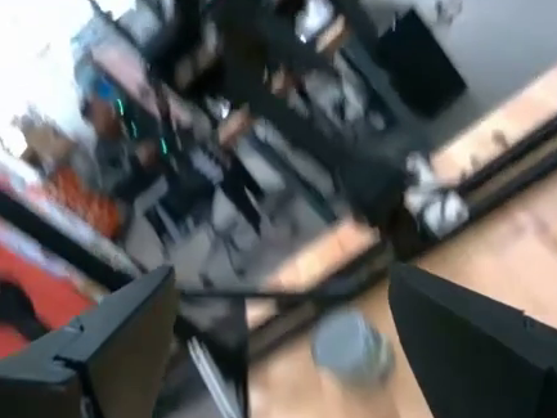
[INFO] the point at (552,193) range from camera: 55.3 cm
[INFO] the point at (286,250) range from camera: 227.7 cm
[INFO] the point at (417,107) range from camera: 218.6 cm
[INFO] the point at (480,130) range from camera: 71.0 cm
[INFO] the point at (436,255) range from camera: 61.4 cm
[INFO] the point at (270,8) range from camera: 24.5 cm
